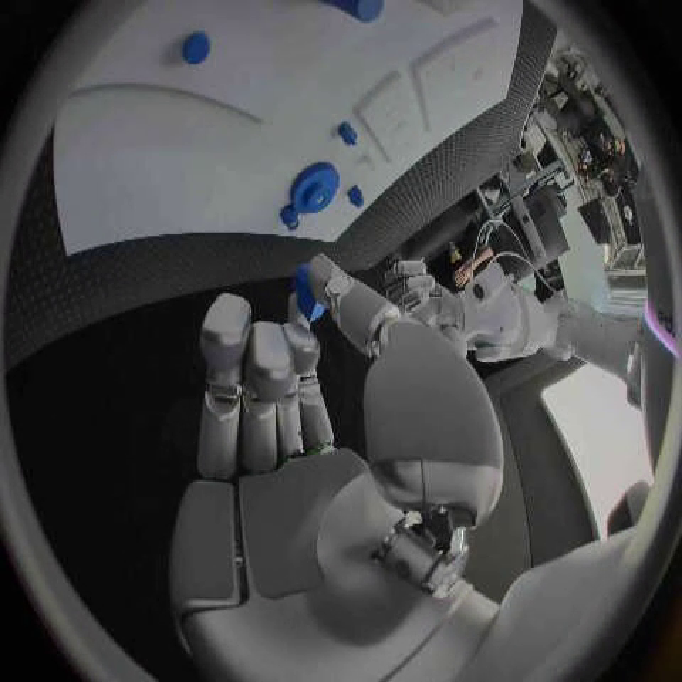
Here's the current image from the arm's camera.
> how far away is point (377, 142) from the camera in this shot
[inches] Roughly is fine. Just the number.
7
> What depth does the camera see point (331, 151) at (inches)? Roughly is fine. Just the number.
7
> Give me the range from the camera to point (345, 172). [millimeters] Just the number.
207
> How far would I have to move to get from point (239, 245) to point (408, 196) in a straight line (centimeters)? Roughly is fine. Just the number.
34
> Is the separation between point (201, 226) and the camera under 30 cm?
Yes
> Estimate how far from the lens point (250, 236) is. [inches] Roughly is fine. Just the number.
9
